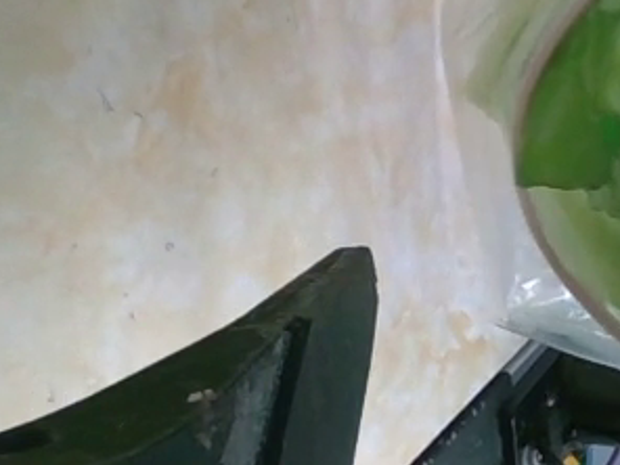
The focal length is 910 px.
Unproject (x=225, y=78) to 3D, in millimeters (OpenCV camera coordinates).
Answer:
(-25, -48, 294)

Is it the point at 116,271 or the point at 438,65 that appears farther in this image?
the point at 438,65

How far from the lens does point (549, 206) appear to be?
0.464 ft

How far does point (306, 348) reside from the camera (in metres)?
0.11

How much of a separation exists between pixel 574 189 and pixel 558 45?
2.3 centimetres

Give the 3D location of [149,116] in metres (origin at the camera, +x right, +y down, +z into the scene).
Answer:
(-0.043, -0.033, 0.270)

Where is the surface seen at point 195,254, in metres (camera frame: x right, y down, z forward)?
(-0.032, 0.006, 0.288)

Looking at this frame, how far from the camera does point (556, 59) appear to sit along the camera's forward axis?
5.05 inches

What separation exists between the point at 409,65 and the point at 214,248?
0.470 feet

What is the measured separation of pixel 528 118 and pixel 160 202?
6.34 inches

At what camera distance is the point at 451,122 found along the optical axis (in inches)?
16.92

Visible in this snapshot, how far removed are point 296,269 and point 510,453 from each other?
223 mm

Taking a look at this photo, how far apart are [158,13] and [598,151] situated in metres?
0.17

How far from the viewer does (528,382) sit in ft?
1.67

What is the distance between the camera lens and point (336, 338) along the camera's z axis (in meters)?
0.12

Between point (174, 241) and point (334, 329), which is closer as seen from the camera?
point (334, 329)

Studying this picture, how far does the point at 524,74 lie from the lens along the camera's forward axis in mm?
133

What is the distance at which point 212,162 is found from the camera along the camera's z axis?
293 millimetres

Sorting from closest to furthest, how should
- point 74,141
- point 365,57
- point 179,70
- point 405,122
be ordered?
point 74,141
point 179,70
point 365,57
point 405,122

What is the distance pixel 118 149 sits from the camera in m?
0.26

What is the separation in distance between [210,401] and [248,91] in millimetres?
223

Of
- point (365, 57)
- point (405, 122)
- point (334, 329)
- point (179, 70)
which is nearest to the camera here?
point (334, 329)

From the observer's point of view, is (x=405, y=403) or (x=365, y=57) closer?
(x=365, y=57)
